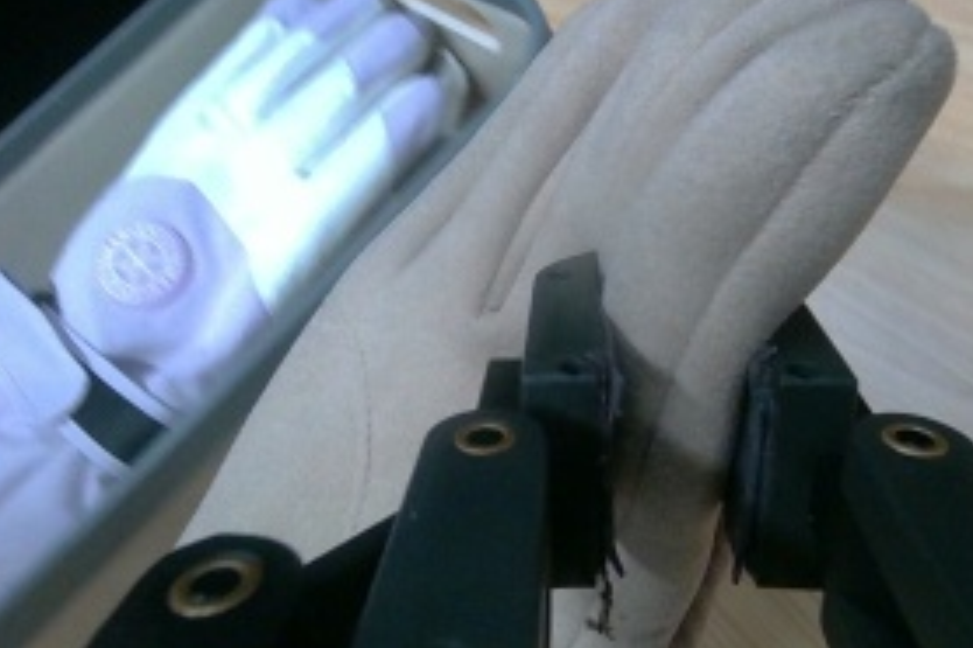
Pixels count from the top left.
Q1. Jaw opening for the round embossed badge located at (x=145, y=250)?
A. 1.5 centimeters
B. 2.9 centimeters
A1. B. 2.9 centimeters

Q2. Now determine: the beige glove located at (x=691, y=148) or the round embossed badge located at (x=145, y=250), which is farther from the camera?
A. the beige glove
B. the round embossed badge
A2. B. the round embossed badge

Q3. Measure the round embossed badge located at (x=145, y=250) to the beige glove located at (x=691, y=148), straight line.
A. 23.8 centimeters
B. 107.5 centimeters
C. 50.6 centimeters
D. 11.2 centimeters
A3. A. 23.8 centimeters

